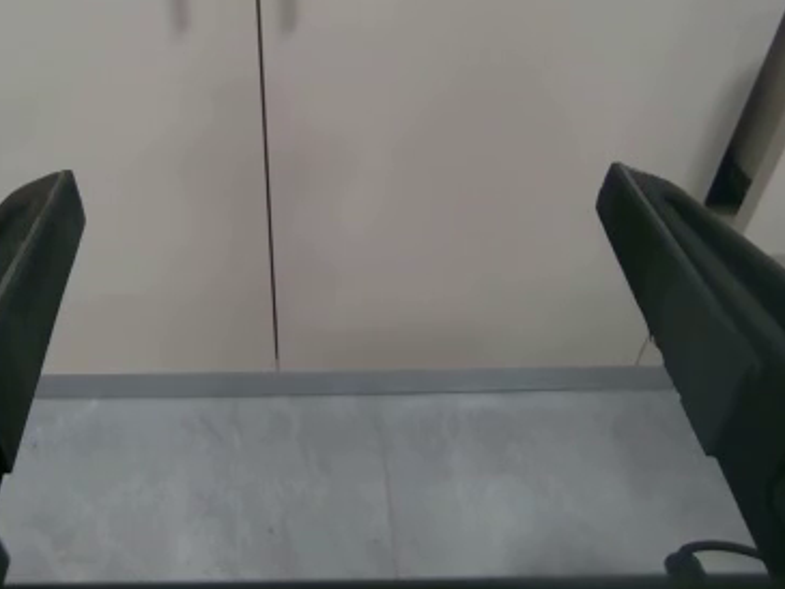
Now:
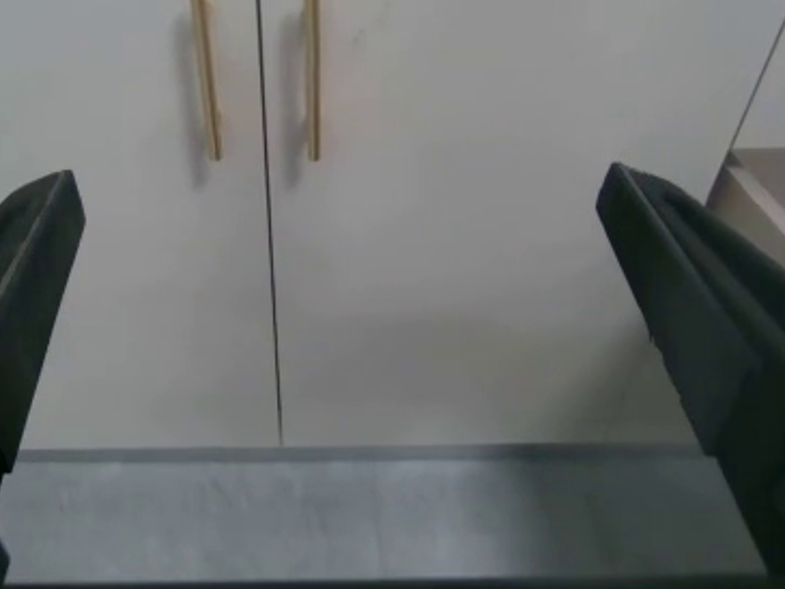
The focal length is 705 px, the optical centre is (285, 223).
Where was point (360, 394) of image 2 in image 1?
[365, 303]
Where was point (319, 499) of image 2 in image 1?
[319, 435]
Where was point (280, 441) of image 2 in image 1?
[276, 366]
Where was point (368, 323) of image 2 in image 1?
[375, 212]
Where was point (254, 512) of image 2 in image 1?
[248, 449]
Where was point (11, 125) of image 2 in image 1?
out of view
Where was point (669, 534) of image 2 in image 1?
[708, 467]
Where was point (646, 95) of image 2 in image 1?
out of view
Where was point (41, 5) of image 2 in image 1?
out of view
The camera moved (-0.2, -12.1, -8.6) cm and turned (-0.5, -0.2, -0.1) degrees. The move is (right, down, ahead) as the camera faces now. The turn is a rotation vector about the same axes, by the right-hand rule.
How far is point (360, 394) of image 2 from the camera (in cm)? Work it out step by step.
Match in image 1: (365, 303)
Lens distortion: small
With the camera's turn undone = (365, 303) rotated by (0.5, 0.2, 0.1) degrees = (367, 297)
Disparity in y = 297 - 394 = -97 px
Pixels from centre = 297 - 223 = 74 px
Depth = (focal length * move down - pixels from centre * move ahead) / disparity = (705 * (-12.1) - 74 * (-8.6)) / (-97) = (-8530.5 - (-636.4)) / (-97) = -7894.1 / (-97) = 81.4 cm
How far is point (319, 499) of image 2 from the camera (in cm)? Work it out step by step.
Match in image 1: (319, 435)
Lens distortion: small
With the camera's turn undone = (319, 435) rotated by (0.5, 0.2, 0.1) degrees = (321, 428)
Disparity in y = 428 - 499 = -71 px
Pixels from centre = 428 - 223 = 205 px
Depth = (focal length * move down - pixels from centre * move ahead) / disparity = (705 * (-12.1) - 205 * (-8.6)) / (-71) = (-8530.5 - (-1763)) / (-71) = -6767.5 / (-71) = 95.3 cm
